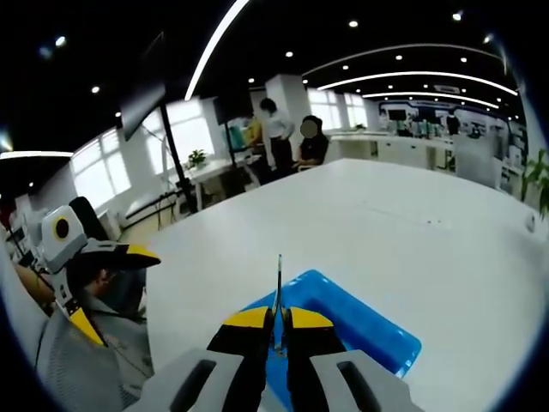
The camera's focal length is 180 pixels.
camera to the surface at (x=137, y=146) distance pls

Around 285.9 cm.

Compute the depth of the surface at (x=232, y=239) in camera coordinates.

Around 44.5 cm.

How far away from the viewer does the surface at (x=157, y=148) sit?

Around 313.8 cm.

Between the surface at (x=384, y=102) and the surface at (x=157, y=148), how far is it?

Around 738.1 cm.

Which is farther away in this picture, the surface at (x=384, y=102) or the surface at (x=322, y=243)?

The surface at (x=384, y=102).

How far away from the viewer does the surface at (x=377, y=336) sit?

Around 14.0 cm.

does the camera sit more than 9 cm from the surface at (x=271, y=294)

Yes.

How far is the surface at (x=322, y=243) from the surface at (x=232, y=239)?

Around 22.4 cm.

